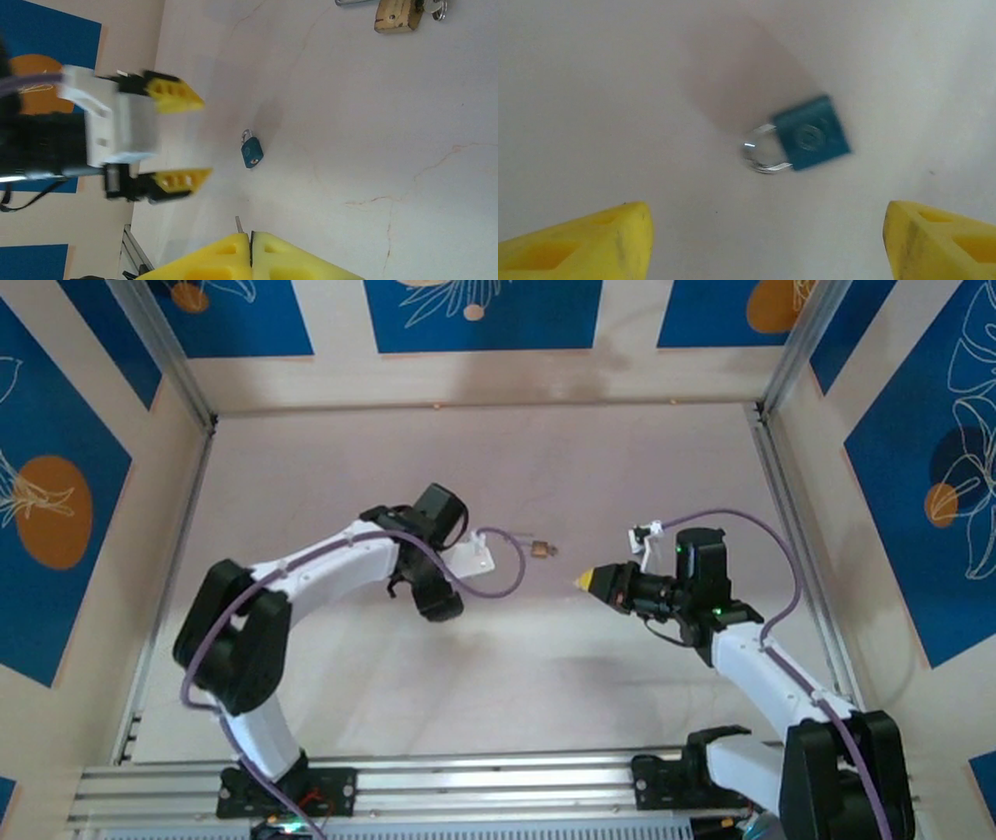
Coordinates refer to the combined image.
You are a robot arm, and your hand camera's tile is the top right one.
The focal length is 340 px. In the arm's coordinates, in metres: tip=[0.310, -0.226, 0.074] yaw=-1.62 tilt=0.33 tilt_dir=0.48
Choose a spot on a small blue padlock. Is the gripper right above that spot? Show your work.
Small blue padlock: at (809, 135)
Spot straight below the gripper: (784, 166)
Error right in the picture ≈ 0.009 m
Error up in the picture ≈ 0.013 m
Picture right, in the arm's axes = (cos(yaw), sin(yaw)) = (cos(-1.62), sin(-1.62)) = (-0.049, -0.999)
Picture up, in the arm's axes = (-sin(yaw), cos(yaw)) = (0.999, -0.049)
Move = error right × picture right + error up × picture up = 0.009 × (-0.049, -0.999) + 0.013 × (0.999, -0.049) = (0.013, -0.010) m
New position = tip + move = (0.310, -0.226) + (0.013, -0.010) = (0.323, -0.236) m
Length of the move = √(0.013² + (-0.010)²) = 0.016 m
Lined up (within 0.02 m)? 0.016 < 0.02, so yes
